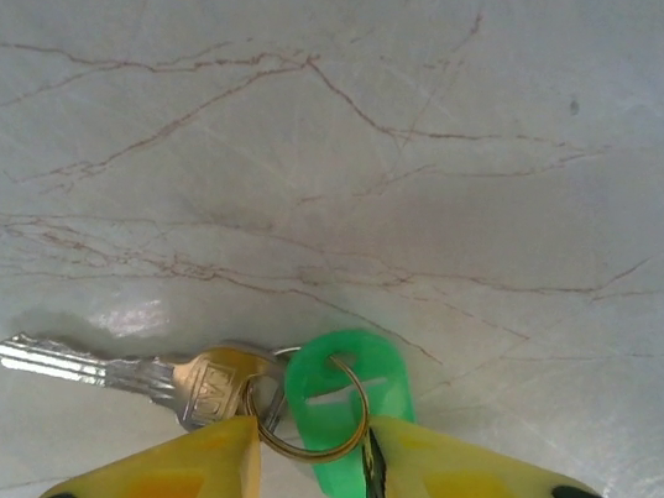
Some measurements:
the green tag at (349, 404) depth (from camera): 87 mm
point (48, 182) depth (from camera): 74 mm
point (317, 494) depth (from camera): 104 mm
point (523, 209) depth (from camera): 81 mm
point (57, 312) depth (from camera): 83 mm
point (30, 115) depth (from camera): 70 mm
